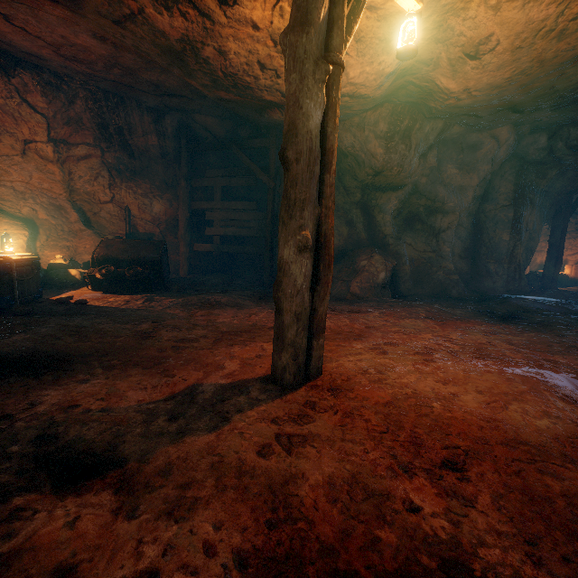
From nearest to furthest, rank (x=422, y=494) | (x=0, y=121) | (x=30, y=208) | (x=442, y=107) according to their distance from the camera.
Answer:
(x=422, y=494), (x=442, y=107), (x=0, y=121), (x=30, y=208)

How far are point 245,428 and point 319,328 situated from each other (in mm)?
1165

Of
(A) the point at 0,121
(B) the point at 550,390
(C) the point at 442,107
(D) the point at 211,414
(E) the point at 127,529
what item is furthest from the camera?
(A) the point at 0,121

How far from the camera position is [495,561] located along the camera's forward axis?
1.26 metres

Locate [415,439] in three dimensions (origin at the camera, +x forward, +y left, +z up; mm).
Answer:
(2068, -908, -1076)

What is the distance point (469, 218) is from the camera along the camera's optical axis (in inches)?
419

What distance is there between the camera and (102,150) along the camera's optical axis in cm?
898

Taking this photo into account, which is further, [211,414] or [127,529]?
[211,414]

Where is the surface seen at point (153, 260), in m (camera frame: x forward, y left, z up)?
(6.84, 3.20, 0.67)

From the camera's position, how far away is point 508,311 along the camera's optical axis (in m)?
6.85

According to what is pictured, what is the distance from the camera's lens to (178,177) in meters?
10.1

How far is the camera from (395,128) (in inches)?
291

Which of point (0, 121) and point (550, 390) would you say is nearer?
point (550, 390)

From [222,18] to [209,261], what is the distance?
7.48 metres

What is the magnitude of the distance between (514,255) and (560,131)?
382 centimetres

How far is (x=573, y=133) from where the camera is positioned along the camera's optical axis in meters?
8.37

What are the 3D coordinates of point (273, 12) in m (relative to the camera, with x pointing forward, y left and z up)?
(4.17, 0.23, 4.00)

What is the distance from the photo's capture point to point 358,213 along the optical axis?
30.6 feet

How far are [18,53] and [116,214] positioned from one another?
427 centimetres

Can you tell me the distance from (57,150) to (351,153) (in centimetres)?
828

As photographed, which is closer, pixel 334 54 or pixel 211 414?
pixel 211 414

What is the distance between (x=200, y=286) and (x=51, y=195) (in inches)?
227

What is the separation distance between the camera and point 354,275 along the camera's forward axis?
775 centimetres
